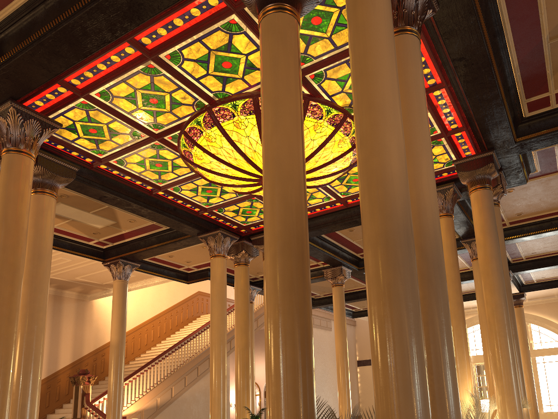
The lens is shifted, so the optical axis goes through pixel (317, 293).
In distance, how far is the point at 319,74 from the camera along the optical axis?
604 cm

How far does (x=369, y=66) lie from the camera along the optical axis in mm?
3409

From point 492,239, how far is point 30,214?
22.9 ft

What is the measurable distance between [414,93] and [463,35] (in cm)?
159

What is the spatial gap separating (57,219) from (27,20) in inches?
227

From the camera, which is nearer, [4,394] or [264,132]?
[264,132]

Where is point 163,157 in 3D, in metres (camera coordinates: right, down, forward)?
(-2.55, -2.23, 7.79)

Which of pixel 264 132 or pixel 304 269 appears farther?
pixel 264 132

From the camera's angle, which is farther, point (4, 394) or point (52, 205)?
point (52, 205)

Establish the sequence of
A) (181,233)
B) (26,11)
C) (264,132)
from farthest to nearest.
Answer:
(181,233)
(26,11)
(264,132)

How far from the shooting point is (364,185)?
3.28 meters

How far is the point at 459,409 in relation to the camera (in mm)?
3622

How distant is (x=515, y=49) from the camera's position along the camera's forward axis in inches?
230

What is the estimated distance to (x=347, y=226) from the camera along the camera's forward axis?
10.5 meters

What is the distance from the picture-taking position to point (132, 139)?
7.23m

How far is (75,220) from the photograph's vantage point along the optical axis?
33.0 feet

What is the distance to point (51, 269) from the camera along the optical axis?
13.6 m

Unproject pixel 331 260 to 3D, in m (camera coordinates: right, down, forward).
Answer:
(0.41, -0.92, 12.98)

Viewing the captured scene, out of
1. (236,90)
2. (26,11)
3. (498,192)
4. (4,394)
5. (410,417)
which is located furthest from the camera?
(498,192)

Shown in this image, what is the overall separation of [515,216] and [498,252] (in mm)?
4508

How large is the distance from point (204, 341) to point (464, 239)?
9063mm

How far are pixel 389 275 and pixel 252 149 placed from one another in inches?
177

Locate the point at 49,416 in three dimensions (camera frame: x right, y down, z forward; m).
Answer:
(-8.25, 3.81, 14.76)
